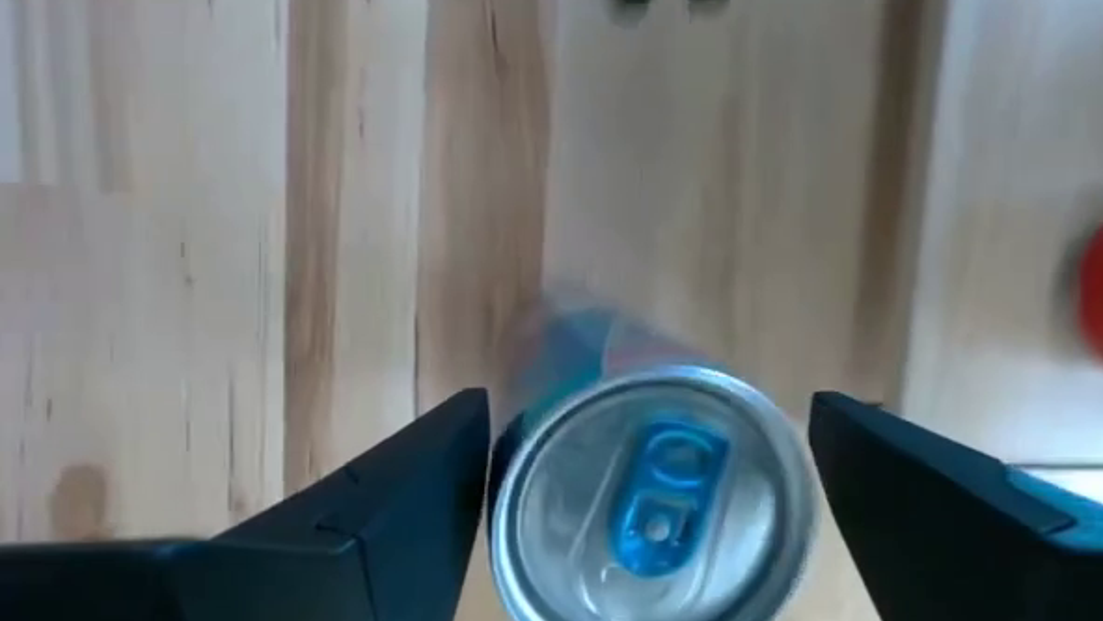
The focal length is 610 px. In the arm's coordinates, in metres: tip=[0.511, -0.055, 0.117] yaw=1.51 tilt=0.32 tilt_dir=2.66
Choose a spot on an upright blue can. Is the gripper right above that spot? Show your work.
Upright blue can: pixel (649, 506)
Where the gripper would land: (665, 414)
Error right in the image ≈ -0.005 m
Error up in the image ≈ -0.012 m
Image right, in the arm's axes = (cos(yaw), sin(yaw)) = (cos(1.51), sin(1.51)) = (0.061, 0.998)
Image up, in the arm's axes = (-sin(yaw), cos(yaw)) = (-0.998, 0.061)
Move = error right × image right + error up × image up = -0.005 × (0.061, 0.998) + (-0.012) × (-0.998, 0.061) = (0.012, -0.006) m
Goal = tip + move = (0.511, -0.055) + (0.012, -0.006) = (0.523, -0.061) m
Length of the move = √(0.012² + (-0.006)²) = 0.013 m
Lined up (within 0.02 m)? 0.013 < 0.02, so yes
